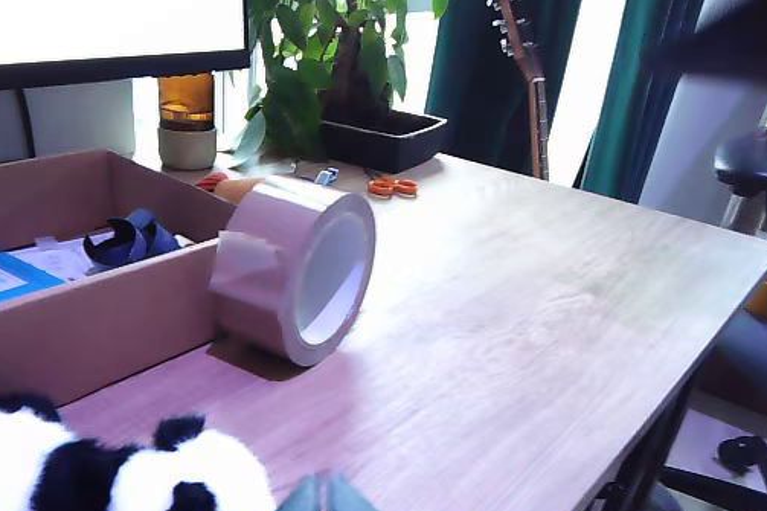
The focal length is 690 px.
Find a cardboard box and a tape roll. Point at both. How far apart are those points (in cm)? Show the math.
Cardboard box: pixel (61, 342), depth ≈ 35.4 cm
Tape roll: pixel (295, 258), depth ≈ 36.3 cm
Difference across the image ≈ 12.7 cm
Depth difference = 36.3 - 35.4 = 0.9 cm
Total distance = sqrt(difference across the image^2 + depth difference^2) = sqrt(12.7^2 + 0.9^2) = 12.7 cm
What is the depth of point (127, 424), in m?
0.363
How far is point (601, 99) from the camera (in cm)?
140.6
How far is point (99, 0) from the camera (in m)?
0.569
